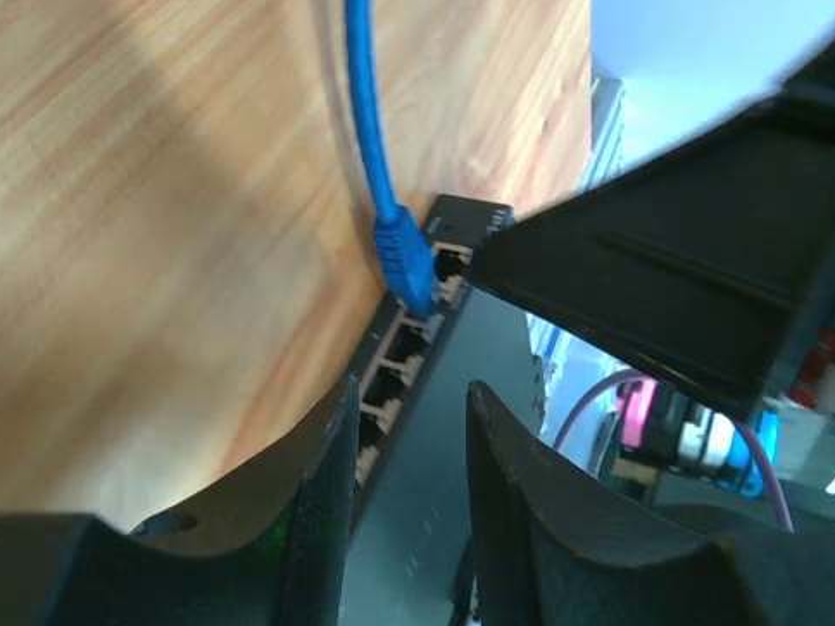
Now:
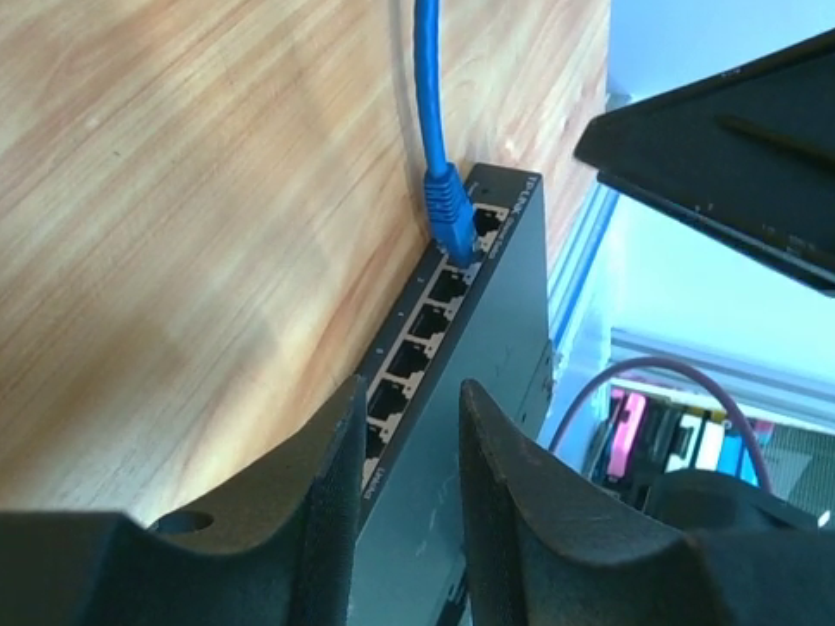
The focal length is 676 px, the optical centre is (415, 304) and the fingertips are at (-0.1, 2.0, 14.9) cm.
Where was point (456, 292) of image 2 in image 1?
[413, 346]
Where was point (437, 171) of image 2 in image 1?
[386, 216]
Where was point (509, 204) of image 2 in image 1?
[474, 243]
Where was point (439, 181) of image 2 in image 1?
[388, 228]
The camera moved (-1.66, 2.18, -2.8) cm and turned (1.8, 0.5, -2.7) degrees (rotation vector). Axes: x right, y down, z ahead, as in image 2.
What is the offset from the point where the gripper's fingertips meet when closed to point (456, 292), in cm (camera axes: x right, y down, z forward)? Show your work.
Match in image 1: (413, 346)
Lens distortion: small
With the camera's turn undone = (413, 346) rotated by (-1.8, -0.5, 2.7) degrees = (405, 367)
Disparity in y = 367 - 292 = 75 px
Pixels from centre = 367 - 304 = 63 px
Depth = (focal length · move down - pixels from centre · move ahead) / disparity = (676 · 2.18 - 63 · (-2.8)) / 75 = (1473.68 - (-176.4)) / 75 = 1650.08 / 75 = 22.0 cm
Right of the camera = (x - centre x) · depth / focal length = (456 - 415) · 22.0 / 676 = 1.3 cm
Down from the camera = (y - centre y) · depth / focal length = (292 - 304) · 22.0 / 676 = -0.4 cm
From the fingertips = (right, down, depth) - fingertips = (1.3, -0.4, 22.0) - (-0.1, 2.0, 14.9) = (1.4, -2.4, 7.1) cm
Would the fingertips close on that exact spot? no
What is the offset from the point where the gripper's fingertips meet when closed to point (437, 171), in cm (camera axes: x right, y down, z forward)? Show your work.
Match in image 1: (386, 216)
Lens distortion: small
With the camera's turn undone = (386, 216) rotated by (-1.8, -0.5, 2.7) degrees = (384, 236)
Disparity in y = 236 - 171 = 65 px
Pixels from centre = 236 - 304 = -68 px
Depth = (focal length · move down - pixels from centre · move ahead) / disparity = (676 · 2.18 - (-68) · (-2.8)) / 65 = (1473.68 - 190.4) / 65 = 1283.28 / 65 = 19.7 cm
Right of the camera = (x - centre x) · depth / focal length = (437 - 415) · 19.7 / 676 = 0.6 cm
Down from the camera = (y - centre y) · depth / focal length = (171 - 304) · 19.7 / 676 = -3.9 cm
From the fingertips = (right, down, depth) - fingertips = (0.6, -3.9, 19.7) - (-0.1, 2.0, 14.9) = (0.7, -5.9, 4.8) cm
Would the fingertips close on that exact spot? no
